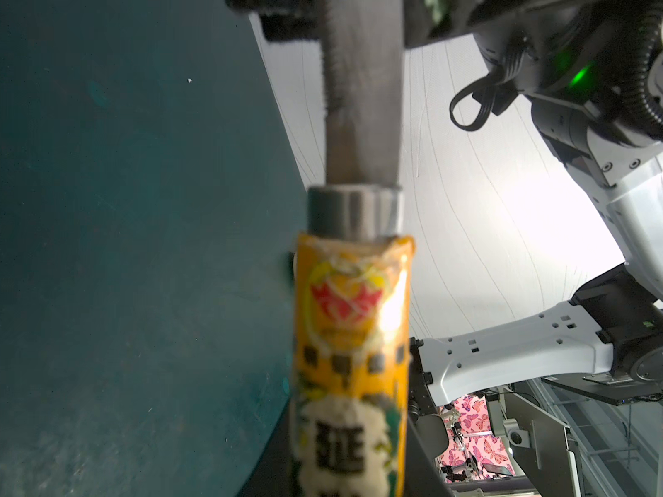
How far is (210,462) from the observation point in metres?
0.191

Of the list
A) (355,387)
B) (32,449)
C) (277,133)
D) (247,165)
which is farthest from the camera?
(277,133)

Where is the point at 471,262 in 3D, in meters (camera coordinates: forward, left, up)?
(0.614, -0.315, -0.030)

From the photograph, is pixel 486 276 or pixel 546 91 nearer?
pixel 546 91

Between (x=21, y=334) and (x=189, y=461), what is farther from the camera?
(x=189, y=461)

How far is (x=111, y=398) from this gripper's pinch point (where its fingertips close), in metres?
0.122

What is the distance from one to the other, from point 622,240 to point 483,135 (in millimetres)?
333

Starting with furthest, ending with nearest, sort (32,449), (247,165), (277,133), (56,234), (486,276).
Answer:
(486,276) > (277,133) > (247,165) > (56,234) > (32,449)

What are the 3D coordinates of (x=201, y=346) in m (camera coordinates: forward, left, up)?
(0.206, 0.093, -0.066)

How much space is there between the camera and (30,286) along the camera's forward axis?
0.401ft

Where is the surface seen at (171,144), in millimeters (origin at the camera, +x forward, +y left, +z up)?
(222, 125, 76)

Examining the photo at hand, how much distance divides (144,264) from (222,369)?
95 mm

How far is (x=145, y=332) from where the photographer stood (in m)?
0.167

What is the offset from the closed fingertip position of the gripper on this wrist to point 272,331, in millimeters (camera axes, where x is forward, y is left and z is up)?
(211, 67, -36)

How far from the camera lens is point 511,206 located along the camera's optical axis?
0.562 metres

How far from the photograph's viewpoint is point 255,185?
0.349 metres

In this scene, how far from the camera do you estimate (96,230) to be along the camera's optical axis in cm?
15.3

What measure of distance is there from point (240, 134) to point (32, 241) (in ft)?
0.820

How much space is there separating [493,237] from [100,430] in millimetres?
654

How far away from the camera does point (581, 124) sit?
0.638 feet

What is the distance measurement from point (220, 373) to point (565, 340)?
1.256 ft

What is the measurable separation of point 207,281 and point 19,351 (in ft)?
0.377

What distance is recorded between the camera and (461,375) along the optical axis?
1.177 feet

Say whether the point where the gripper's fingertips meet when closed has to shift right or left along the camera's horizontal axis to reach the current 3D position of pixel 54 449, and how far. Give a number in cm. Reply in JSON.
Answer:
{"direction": "left", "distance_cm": 11.5}

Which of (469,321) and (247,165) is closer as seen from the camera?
(247,165)

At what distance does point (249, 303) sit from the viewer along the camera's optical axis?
0.276m

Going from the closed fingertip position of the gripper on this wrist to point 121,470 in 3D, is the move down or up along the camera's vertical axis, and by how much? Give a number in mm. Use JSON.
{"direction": "down", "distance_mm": 51}
